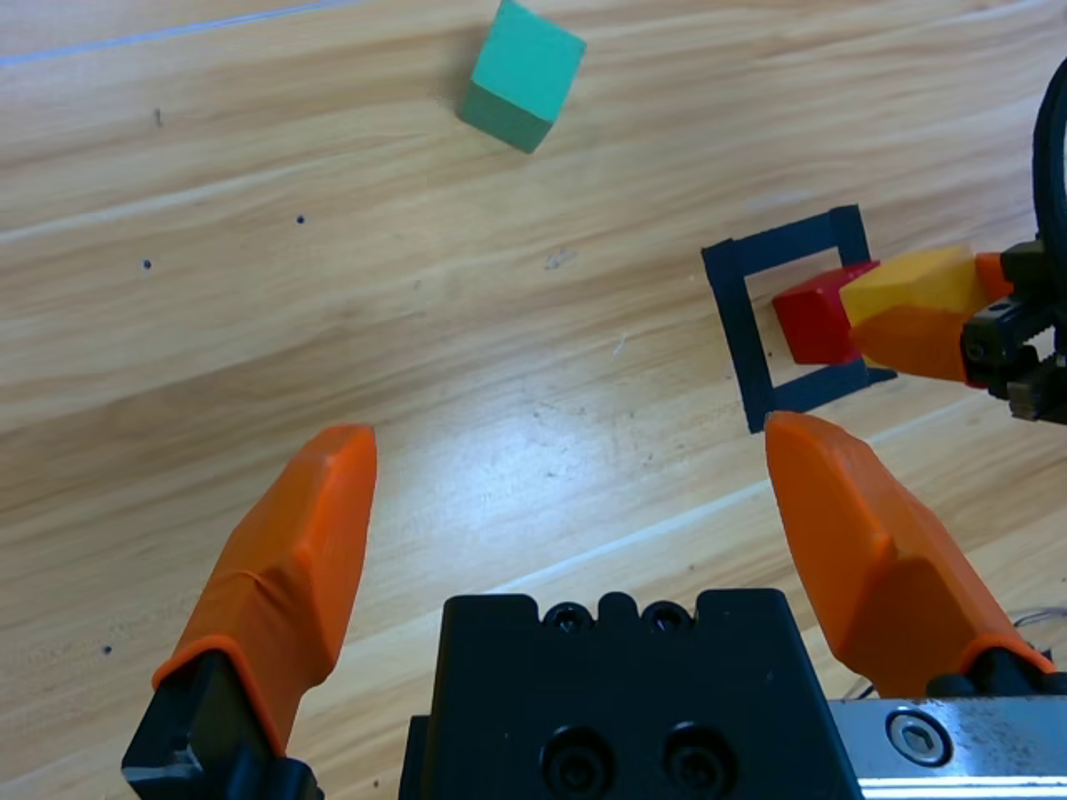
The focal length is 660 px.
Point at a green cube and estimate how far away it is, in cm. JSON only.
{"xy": [527, 62], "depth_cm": 27.6}
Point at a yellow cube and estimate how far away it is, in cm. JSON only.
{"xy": [936, 279], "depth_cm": 26.8}
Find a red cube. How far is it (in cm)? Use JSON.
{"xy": [809, 309], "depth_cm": 33.0}
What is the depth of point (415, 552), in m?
0.313
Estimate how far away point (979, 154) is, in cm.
38.6
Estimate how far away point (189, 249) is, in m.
0.284
